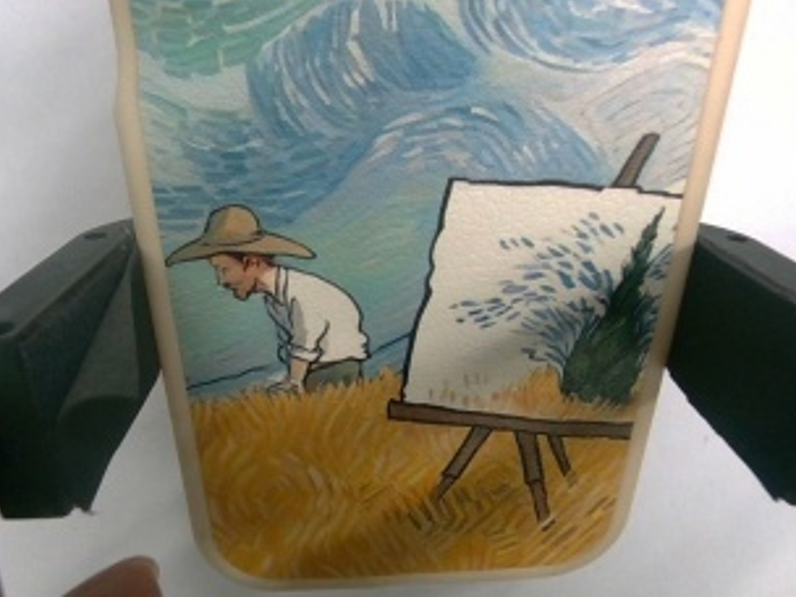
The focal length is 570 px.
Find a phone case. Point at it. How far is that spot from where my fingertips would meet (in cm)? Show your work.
Where the fingertips would meet: at (410, 258), depth ≈ 10.8 cm
Phone case: at (417, 134), depth ≈ 6.9 cm
Forward = object depth - fingertip depth = 6.9 - 10.8 = -3.9 cm
Right of the fingertips ≈ -0.1 cm
Down from the fingertips ≈ -1.3 cm
Total distance = √(forward² + right² + down²) = √((-3.9)² + (-0.1)² + (-1.3)²) = 4.1 cm
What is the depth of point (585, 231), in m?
0.074
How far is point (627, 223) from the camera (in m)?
0.074
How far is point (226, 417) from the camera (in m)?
0.081
